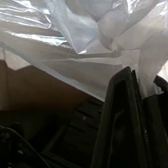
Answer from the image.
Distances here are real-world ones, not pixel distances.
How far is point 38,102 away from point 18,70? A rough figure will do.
7 centimetres.
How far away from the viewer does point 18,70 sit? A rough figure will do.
68 centimetres.
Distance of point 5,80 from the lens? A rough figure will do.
72 centimetres.
